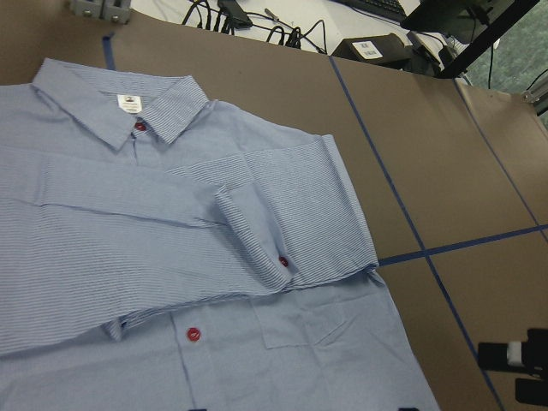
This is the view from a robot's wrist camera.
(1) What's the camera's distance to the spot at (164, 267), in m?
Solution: 0.378 m.
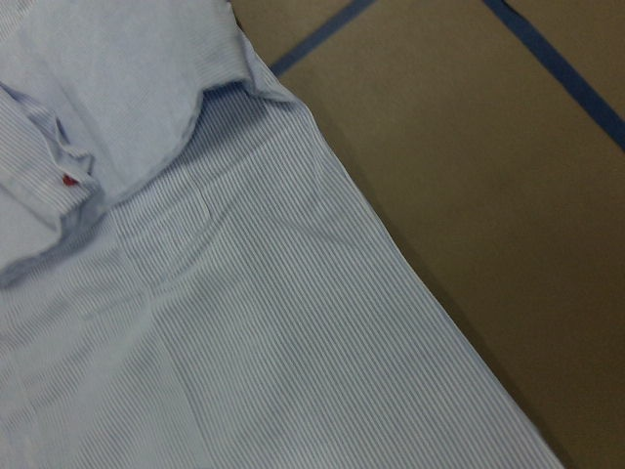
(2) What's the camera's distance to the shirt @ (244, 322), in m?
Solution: 0.259 m.
